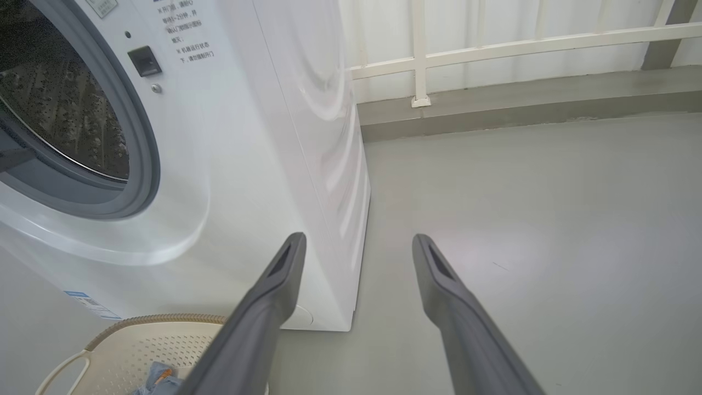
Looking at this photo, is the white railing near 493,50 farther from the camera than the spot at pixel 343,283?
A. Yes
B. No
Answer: A
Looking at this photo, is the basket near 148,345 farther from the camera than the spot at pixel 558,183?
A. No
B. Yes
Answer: A
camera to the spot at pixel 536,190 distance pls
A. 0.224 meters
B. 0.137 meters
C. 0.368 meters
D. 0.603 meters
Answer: D
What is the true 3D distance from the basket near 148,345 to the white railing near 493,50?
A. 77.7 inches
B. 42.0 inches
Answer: B
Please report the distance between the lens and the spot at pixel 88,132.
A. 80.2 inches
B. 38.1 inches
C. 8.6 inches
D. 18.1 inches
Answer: D
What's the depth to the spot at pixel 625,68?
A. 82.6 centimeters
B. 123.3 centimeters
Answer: A
